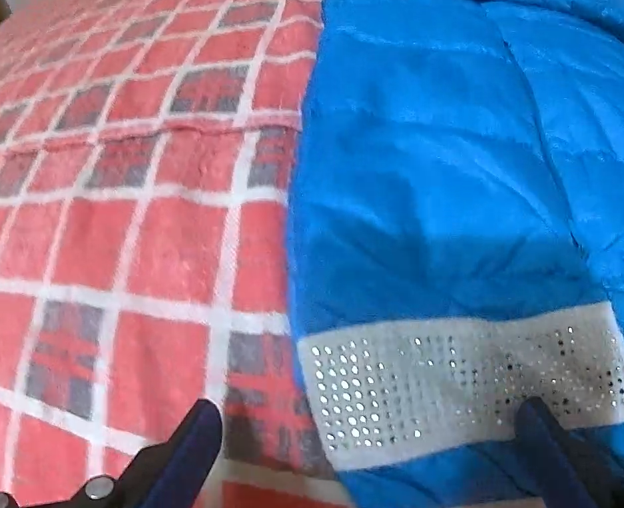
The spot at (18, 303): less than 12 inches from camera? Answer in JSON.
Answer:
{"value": true}
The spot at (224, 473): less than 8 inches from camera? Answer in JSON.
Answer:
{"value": true}
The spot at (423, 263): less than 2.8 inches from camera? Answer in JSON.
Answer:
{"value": false}
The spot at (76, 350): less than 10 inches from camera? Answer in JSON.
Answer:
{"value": true}
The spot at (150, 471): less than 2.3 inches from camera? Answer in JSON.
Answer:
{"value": false}
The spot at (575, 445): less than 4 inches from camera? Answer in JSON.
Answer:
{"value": true}
